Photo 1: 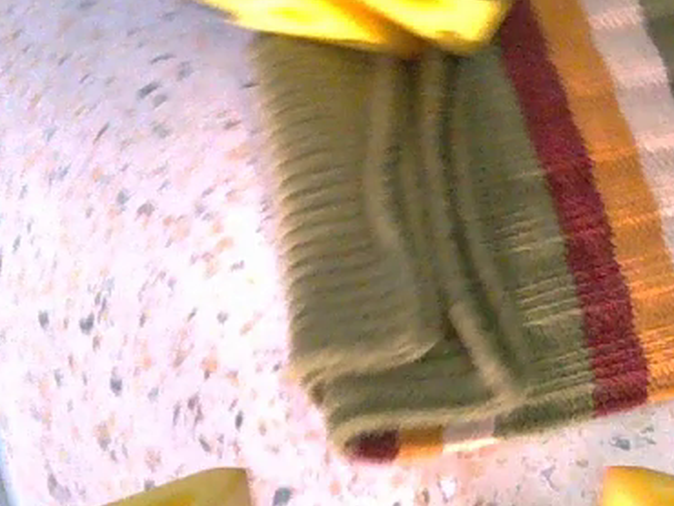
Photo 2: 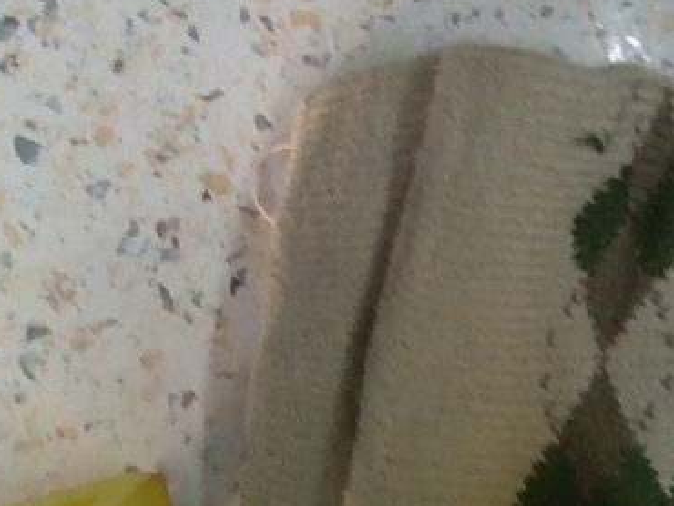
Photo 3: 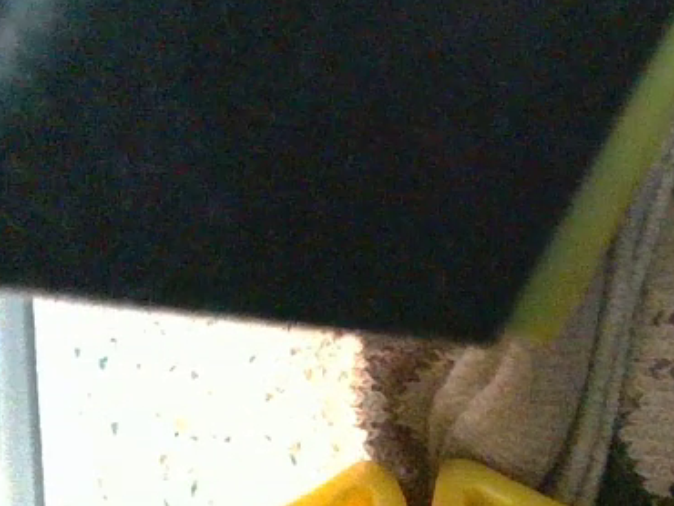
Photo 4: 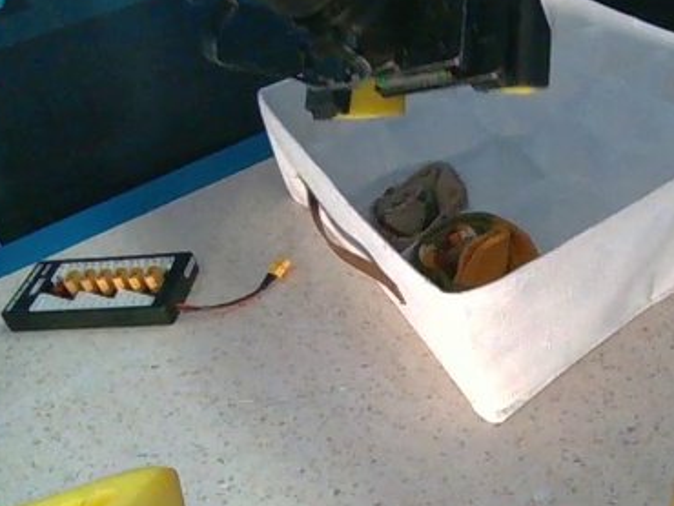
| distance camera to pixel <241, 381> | 510 millimeters |
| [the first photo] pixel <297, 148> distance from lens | 135 millimeters |
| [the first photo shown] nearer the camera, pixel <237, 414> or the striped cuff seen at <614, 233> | The striped cuff seen at <614, 233> |
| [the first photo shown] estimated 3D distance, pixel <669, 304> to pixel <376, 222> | 55 millimeters |
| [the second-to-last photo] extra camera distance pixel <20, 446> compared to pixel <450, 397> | 106 millimeters |
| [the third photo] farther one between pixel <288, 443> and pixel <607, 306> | Pixel <288, 443> |
